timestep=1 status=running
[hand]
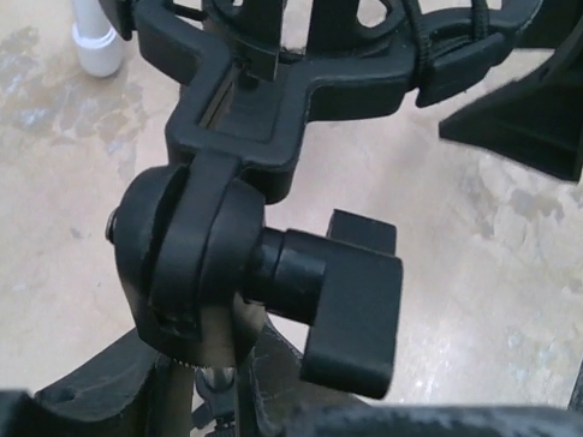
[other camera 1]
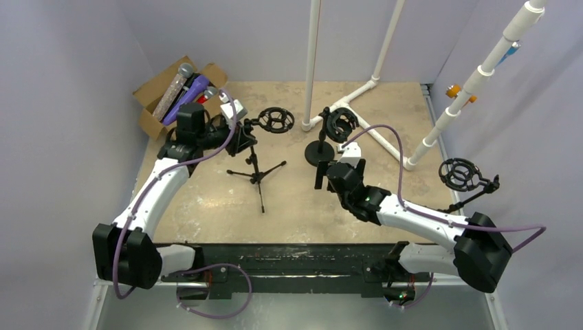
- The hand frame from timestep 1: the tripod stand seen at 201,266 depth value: 71 millimetres
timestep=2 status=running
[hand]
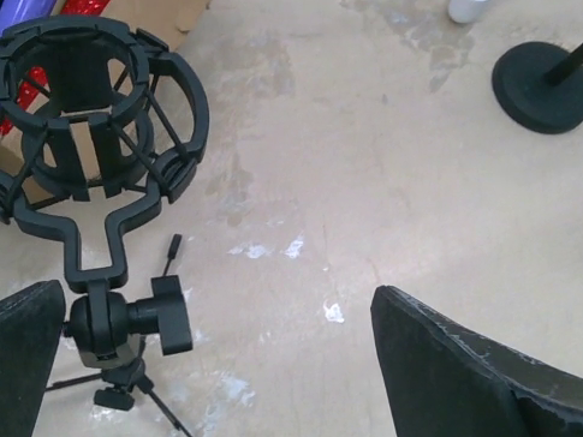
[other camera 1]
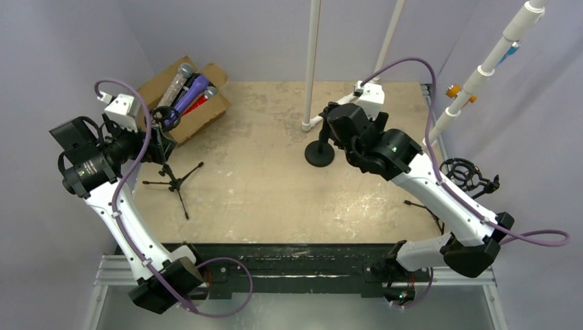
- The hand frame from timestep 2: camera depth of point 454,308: 500 millimetres
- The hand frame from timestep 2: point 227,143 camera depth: 510 millimetres
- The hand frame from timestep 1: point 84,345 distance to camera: 341 millimetres
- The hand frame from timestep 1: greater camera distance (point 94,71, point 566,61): point 94,71
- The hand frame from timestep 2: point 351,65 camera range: 562 millimetres
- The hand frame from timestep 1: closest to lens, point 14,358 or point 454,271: point 14,358
